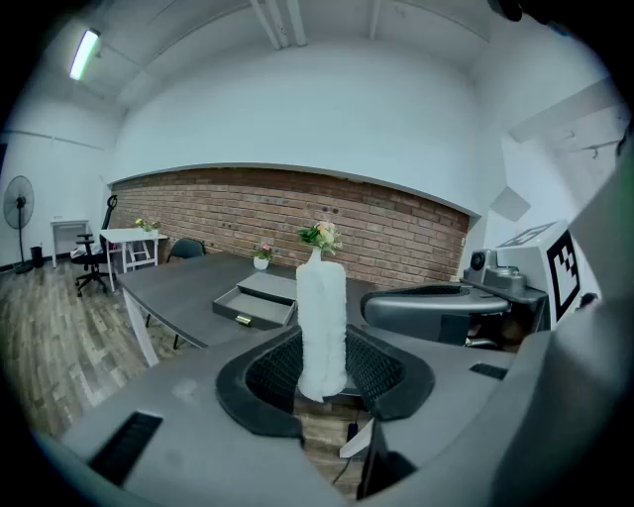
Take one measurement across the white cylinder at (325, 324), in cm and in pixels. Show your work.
True size ~ 3.3 cm
Edges: (299, 324), (346, 324)
Size in pixels = 346 - 299 = 47 px
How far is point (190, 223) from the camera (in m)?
1.122
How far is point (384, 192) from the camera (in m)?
0.934
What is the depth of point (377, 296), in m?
0.112
